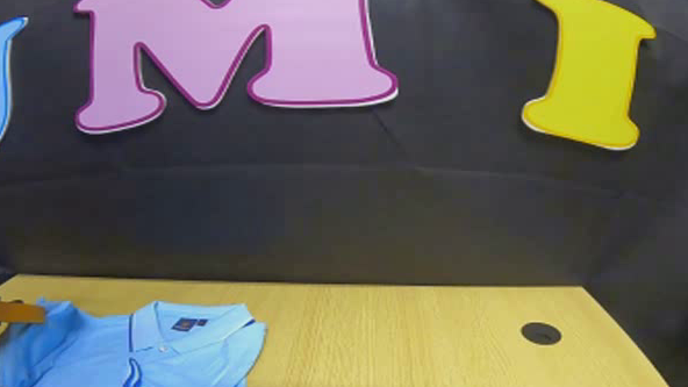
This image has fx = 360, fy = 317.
**What's the camera's distance to the sleeve cloth seen at (33, 344)? Reply in plain English.**
The camera is 29.1 centimeters from the sleeve cloth seen at (33, 344).

**Is it more than 51 centimeters from the camera to the surface at (423, 56)?**
No

**Looking at this photo, what's the depth of the surface at (102, 93)? Reply in plain English.**
About 34.2 centimeters.

**Tell which is farther away: the surface at (97, 134) or the surface at (236, 237). Reply in plain English.**
My answer is the surface at (236, 237).

**Depth estimate for the surface at (529, 206), please. Reply in plain English.**
Approximately 43.9 centimeters.

**What's nearer the camera in this picture, the surface at (525, 266) or the surface at (320, 106)? Reply in plain English.**
It's the surface at (320, 106).

**How far are the surface at (529, 206) and the surface at (423, 56) from each other? Reply in plain English.**
Approximately 26.5 centimeters.

